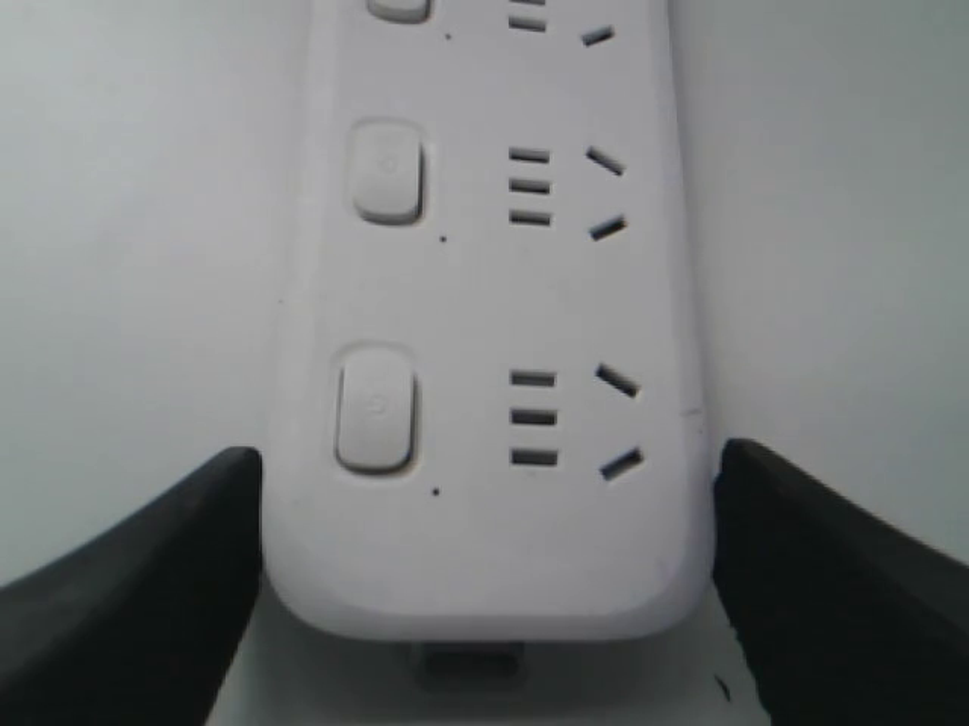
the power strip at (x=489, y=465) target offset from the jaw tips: left 0 cm, up 1 cm, back 0 cm
